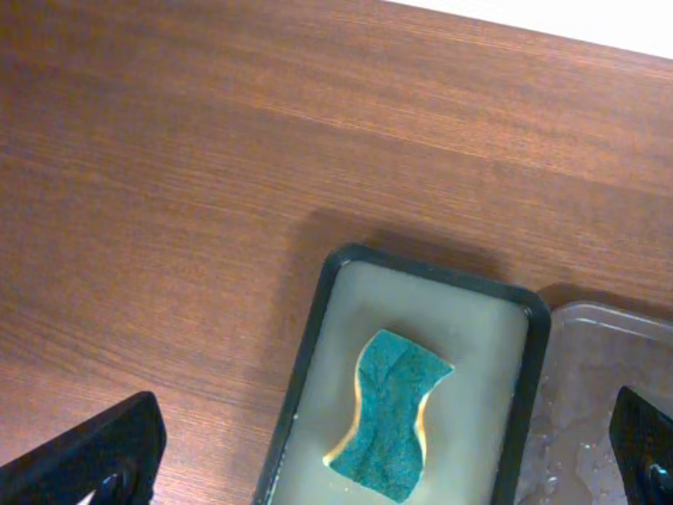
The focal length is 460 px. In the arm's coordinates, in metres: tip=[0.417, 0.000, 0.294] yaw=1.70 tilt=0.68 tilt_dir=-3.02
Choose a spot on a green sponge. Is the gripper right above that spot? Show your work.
Green sponge: at (379, 456)
Spot straight below the gripper: (385, 374)
Offset right in the picture ≈ -0.004 m
Offset up in the picture ≈ -0.061 m
Picture right, in the arm's axes = (cos(yaw), sin(yaw)) = (cos(1.70), sin(1.70)) = (-0.129, 0.992)
Picture up, in the arm's axes = (-sin(yaw), cos(yaw)) = (-0.992, -0.129)
Move = offset right × picture right + offset up × picture up = -0.004 × (-0.129, 0.992) + (-0.061) × (-0.992, -0.129) = (0.061, 0.004) m
New position = tip + move = (0.417, 0.000) + (0.061, 0.004) = (0.478, 0.004) m
Distance to move = √(0.061² + 0.004²) = 0.061 m
Lined up (within 0.02 m)? 0.061 ≥ 0.02, so no
